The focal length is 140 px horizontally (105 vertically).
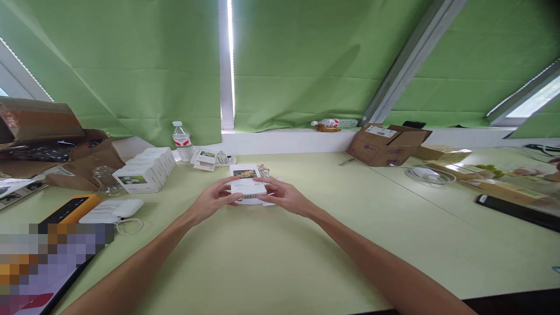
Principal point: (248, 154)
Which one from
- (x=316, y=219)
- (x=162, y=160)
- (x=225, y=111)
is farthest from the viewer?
(x=225, y=111)

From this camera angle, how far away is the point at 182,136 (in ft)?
1.749

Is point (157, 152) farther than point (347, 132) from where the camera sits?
No

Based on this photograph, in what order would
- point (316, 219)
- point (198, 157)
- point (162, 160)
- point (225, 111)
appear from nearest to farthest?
point (316, 219), point (162, 160), point (198, 157), point (225, 111)

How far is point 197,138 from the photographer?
22.87 inches

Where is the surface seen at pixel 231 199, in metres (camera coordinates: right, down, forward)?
(-0.036, 0.123, 0.282)

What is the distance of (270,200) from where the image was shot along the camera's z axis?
11.59 inches

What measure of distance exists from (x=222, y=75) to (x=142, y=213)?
25.17 inches

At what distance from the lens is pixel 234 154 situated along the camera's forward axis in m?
0.628

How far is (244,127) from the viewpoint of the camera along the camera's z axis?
0.657 m

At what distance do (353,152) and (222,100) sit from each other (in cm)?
68.3

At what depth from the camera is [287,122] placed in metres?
0.683

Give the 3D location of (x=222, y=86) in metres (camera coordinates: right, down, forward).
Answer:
(-0.103, -0.353, 0.534)

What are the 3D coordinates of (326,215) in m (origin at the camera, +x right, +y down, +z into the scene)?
(0.150, 0.157, 0.266)

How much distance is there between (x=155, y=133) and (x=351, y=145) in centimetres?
87.3

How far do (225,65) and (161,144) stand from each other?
45.8cm

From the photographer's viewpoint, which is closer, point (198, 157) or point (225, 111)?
point (198, 157)

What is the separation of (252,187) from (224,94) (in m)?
0.500

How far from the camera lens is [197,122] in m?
0.535

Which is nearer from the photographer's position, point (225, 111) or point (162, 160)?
point (162, 160)

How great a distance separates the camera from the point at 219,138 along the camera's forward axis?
0.602 metres

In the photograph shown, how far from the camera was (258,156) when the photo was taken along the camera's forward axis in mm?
645

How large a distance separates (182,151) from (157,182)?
0.231 m
